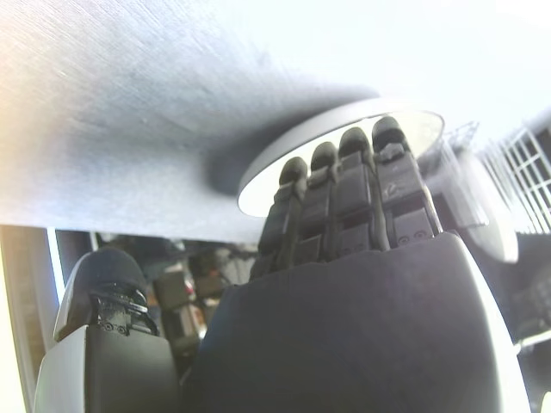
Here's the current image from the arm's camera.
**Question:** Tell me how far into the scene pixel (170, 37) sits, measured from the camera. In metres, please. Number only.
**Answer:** 0.120

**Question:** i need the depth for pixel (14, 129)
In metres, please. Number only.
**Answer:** 0.137

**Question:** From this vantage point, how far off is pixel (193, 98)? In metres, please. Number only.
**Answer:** 0.158

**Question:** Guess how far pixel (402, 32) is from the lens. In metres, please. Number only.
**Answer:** 0.165

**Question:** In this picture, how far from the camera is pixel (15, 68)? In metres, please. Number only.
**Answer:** 0.109

